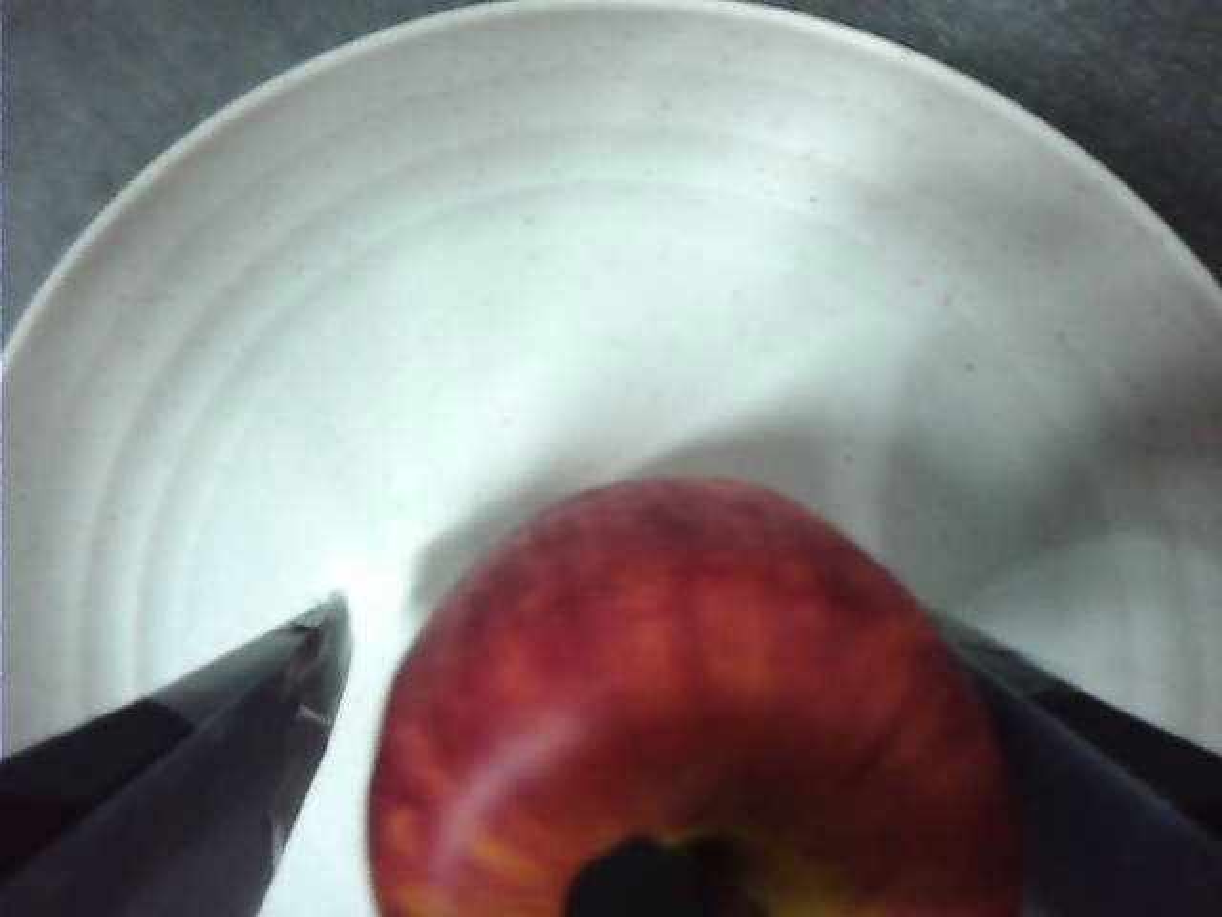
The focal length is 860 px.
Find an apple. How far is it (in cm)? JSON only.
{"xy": [676, 667], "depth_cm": 7.3}
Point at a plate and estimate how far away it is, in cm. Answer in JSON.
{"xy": [510, 256], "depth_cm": 13.1}
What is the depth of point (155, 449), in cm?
13.5
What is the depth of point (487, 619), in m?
0.080
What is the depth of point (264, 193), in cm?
12.4
